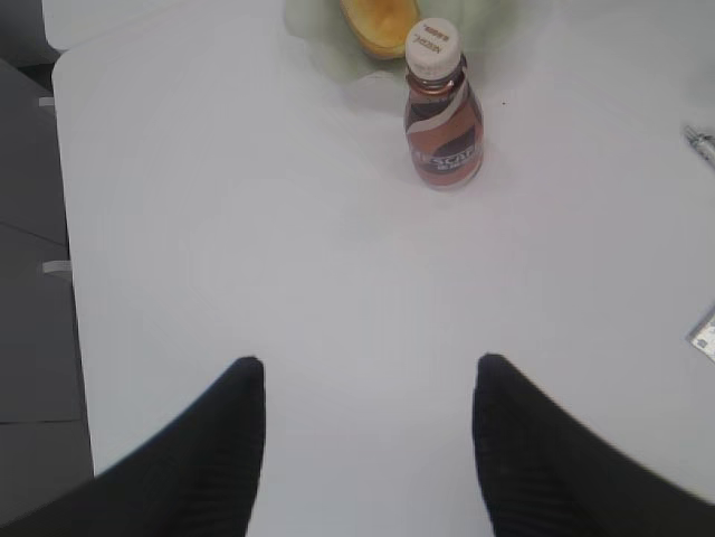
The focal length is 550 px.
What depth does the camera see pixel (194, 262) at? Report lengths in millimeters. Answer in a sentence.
Pixel (194, 262) is at a depth of 500 mm.
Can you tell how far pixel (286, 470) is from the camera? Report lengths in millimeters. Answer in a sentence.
Looking through the camera, pixel (286, 470) is about 434 mm away.
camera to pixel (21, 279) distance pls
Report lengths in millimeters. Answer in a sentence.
Pixel (21, 279) has a depth from the camera of 1176 mm.
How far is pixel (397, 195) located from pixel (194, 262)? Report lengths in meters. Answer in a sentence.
A string stretched from pixel (397, 195) to pixel (194, 262) would measure 0.193 m.
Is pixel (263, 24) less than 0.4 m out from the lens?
No.
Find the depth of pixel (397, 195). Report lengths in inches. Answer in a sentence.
The depth of pixel (397, 195) is 18.6 in.
